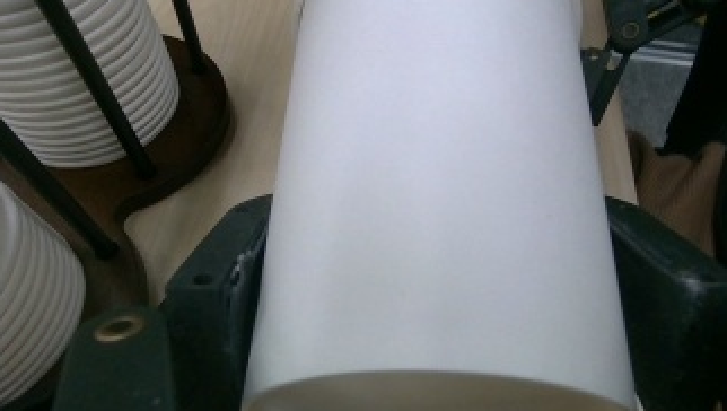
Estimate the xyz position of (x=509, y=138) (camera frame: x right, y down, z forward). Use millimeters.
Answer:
(21, -9, 69)

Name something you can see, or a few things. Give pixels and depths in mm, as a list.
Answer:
- cup (436,186): 65 mm

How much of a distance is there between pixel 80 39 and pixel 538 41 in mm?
137

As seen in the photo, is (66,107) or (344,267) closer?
(344,267)

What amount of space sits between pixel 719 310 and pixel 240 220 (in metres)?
0.075

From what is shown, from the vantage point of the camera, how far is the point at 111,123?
17.9 cm

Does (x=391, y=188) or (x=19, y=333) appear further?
(x=19, y=333)

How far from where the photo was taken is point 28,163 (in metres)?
0.143

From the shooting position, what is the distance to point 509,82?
7.3cm

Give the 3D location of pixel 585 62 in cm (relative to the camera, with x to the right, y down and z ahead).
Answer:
(6.8, -4.4, 14.6)

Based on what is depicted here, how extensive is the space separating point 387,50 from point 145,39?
15.4cm

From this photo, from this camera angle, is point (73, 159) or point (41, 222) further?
point (73, 159)

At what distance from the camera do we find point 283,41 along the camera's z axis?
27.6 cm

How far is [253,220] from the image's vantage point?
0.288ft

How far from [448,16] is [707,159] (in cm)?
32.5

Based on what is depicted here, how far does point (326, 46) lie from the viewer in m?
0.084

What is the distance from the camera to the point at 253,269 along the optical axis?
80mm

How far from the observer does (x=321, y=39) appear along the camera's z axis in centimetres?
8.6
